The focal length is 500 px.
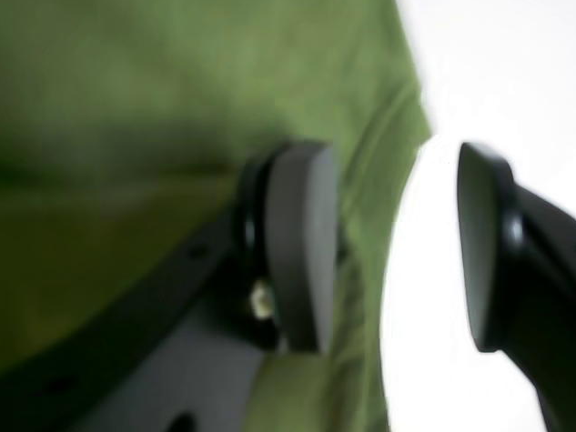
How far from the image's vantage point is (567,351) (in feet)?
0.22

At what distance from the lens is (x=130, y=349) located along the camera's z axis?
0.224 feet

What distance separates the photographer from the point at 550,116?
0.727ft

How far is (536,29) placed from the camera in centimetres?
21.8

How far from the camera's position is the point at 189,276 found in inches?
3.24

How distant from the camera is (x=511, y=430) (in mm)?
220

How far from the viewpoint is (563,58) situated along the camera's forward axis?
0.22 metres
